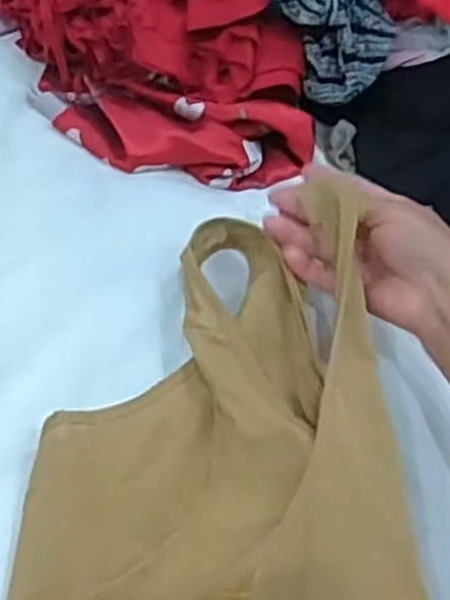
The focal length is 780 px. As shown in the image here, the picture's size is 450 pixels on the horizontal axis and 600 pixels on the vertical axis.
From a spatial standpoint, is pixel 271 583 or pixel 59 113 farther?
pixel 59 113

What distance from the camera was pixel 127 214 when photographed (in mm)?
573

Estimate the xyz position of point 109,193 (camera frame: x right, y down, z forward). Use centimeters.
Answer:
(-8.6, -8.0, 58.6)

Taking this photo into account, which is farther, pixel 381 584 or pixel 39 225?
pixel 39 225

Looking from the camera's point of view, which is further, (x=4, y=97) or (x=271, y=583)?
(x=4, y=97)

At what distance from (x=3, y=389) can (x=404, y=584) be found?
0.819ft

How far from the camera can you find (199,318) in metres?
0.480

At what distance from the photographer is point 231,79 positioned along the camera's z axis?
0.606 m

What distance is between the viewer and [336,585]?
38.2cm

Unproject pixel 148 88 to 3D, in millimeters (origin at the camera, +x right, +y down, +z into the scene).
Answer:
(-63, -174, 635)

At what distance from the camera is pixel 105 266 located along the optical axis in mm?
539

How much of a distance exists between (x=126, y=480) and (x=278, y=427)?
0.277 feet

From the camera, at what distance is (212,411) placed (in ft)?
1.507

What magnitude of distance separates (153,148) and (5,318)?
17.6 cm

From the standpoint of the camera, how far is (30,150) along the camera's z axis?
1.976 ft

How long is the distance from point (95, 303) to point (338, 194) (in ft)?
0.570

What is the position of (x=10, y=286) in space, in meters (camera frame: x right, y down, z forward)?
(-0.139, -0.010, 0.518)

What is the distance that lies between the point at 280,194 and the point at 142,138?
0.144m

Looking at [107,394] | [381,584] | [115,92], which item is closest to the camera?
[381,584]

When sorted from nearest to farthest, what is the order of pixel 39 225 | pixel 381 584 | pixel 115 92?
pixel 381 584 → pixel 39 225 → pixel 115 92

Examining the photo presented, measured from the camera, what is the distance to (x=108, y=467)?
422 mm

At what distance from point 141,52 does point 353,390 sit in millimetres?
323

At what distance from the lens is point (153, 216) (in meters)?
0.573
